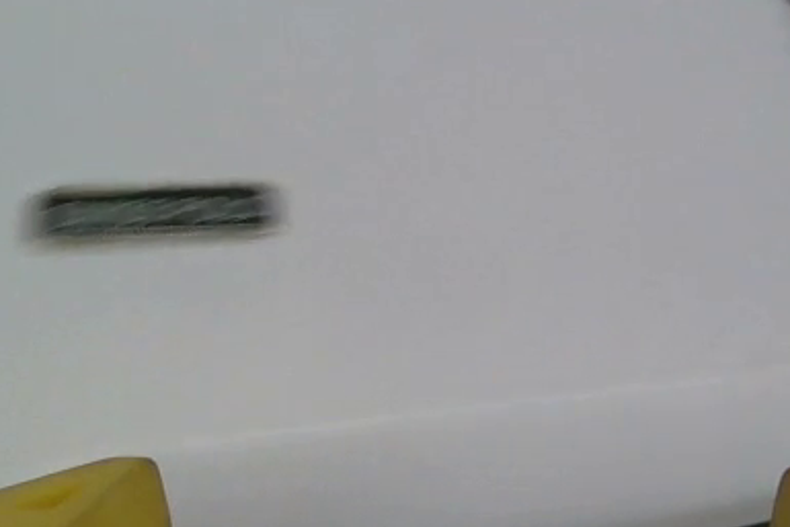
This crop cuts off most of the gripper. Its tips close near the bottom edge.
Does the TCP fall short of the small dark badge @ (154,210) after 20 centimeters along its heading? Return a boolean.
False
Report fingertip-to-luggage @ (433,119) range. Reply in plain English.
It's 15.1 centimeters.
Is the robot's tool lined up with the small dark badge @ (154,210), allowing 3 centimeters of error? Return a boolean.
False
